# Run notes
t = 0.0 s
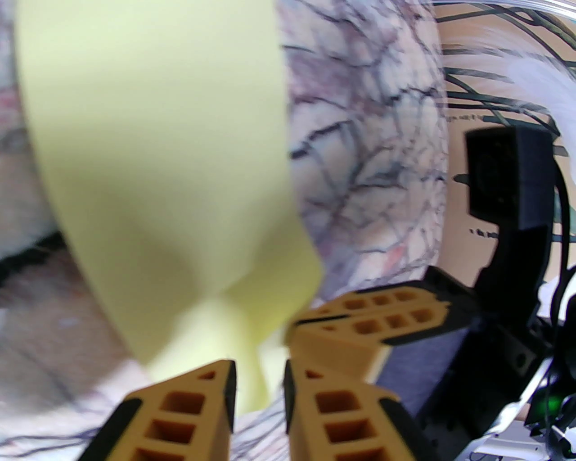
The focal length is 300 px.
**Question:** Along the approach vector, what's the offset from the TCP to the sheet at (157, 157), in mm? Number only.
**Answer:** 31

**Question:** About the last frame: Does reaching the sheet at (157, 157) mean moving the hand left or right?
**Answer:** left

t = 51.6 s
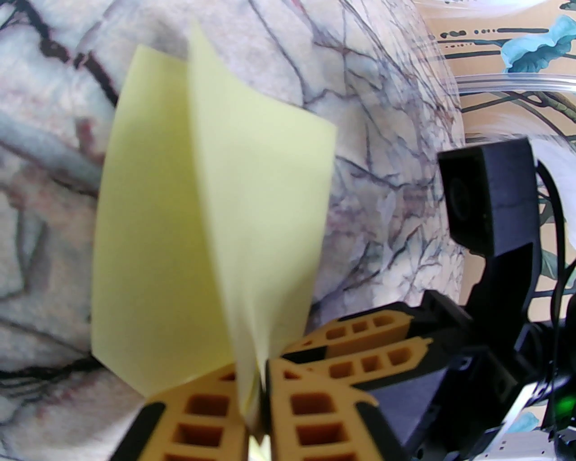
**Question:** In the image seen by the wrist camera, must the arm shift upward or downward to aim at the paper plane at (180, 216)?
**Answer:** up

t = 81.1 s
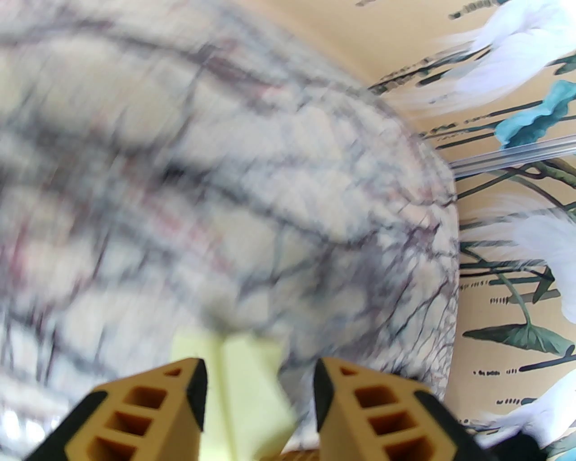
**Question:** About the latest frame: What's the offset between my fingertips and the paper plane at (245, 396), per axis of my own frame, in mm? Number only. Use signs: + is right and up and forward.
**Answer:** -5, -142, 65

